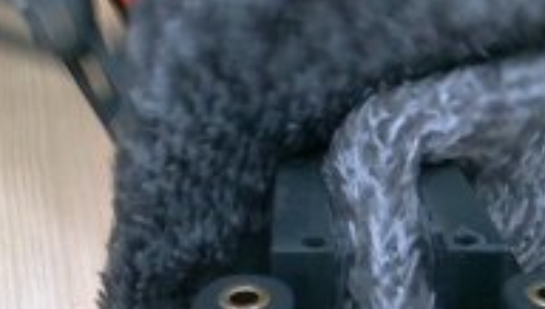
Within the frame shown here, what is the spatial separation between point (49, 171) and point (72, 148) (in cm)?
1.3

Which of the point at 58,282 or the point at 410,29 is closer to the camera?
the point at 410,29

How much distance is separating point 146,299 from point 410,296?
42mm

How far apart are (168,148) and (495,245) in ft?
0.150

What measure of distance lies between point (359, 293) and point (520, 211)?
0.140 feet

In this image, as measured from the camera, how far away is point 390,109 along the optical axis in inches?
3.42

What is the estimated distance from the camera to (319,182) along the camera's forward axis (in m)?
0.087

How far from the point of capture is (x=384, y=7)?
0.085 meters

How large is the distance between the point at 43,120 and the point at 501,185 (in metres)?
0.210

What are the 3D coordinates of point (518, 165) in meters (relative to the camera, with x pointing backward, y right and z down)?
(-0.102, 0.041, 0.002)

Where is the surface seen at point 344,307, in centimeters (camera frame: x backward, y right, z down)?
(-7.5, 0.9, 1.9)

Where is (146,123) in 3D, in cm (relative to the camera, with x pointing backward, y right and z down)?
(-8.7, -1.7, -0.4)

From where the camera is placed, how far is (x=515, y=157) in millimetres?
100

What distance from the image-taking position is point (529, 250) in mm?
102

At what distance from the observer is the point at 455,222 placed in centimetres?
7.6

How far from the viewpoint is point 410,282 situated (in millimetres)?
74

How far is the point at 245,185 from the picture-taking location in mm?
91

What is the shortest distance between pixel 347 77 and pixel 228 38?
1.8 centimetres

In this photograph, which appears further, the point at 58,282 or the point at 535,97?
the point at 58,282

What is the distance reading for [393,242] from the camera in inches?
3.03

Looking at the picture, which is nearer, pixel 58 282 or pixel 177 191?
pixel 177 191
